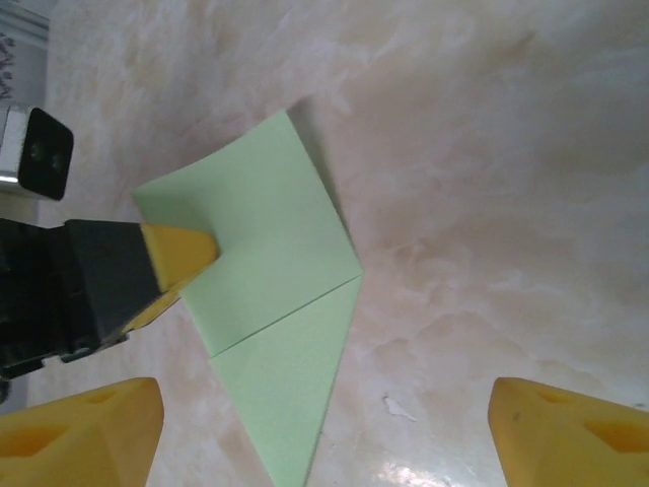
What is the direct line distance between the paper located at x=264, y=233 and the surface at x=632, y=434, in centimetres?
17.8 centimetres

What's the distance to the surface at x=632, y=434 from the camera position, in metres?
0.070 metres

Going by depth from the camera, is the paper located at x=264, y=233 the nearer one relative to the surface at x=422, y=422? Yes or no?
No

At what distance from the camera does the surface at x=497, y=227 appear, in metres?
0.150 metres

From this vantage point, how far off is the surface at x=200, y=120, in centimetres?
30.3 centimetres

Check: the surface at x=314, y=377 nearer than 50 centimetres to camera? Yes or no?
Yes

